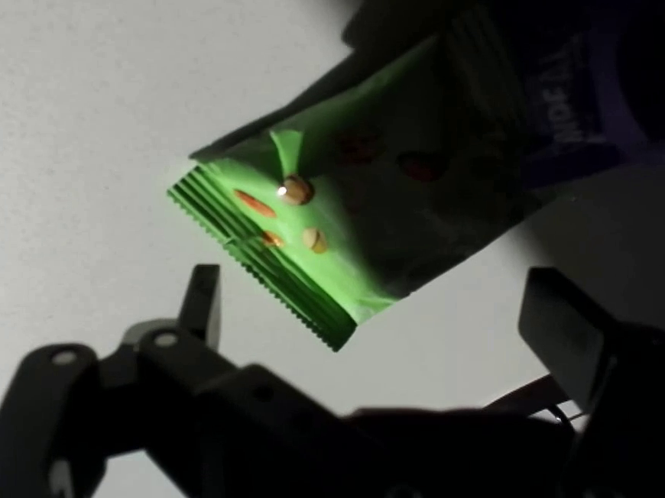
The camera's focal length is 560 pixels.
Operator: Can the hand, opened 5.1cm, get around the green sachet?
A: Yes
B: No
Robot: B
